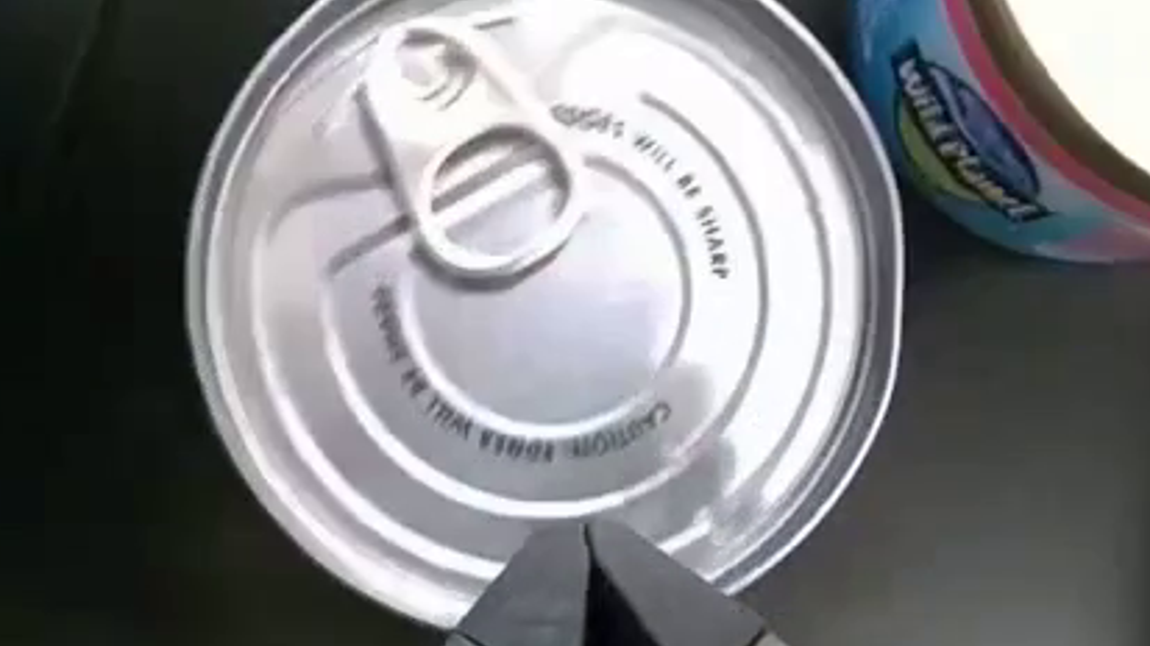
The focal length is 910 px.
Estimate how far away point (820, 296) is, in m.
0.132
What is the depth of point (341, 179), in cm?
13.1
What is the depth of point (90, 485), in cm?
14.1
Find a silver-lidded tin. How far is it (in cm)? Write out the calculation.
Pixel: (541, 246)
Edge pixels: (186, 310), (896, 221)
Apparent size = √((896 - 186)² + (310 - 221)²) = 716 px
Physical size ≈ 10.3 cm
Depth = focal length × physical size / apparent size = 910 × 10.3 / 716 = 13.1 cm
